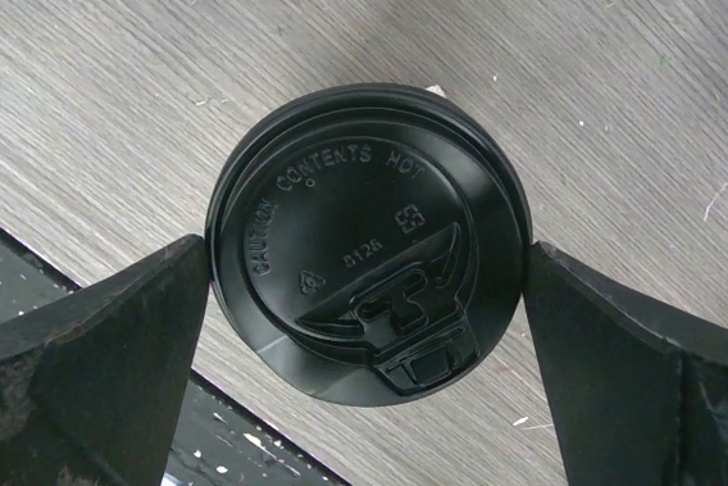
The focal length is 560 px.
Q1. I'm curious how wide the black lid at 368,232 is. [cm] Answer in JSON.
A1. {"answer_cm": 8.5}

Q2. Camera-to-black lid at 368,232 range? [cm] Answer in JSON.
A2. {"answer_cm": 14.0}

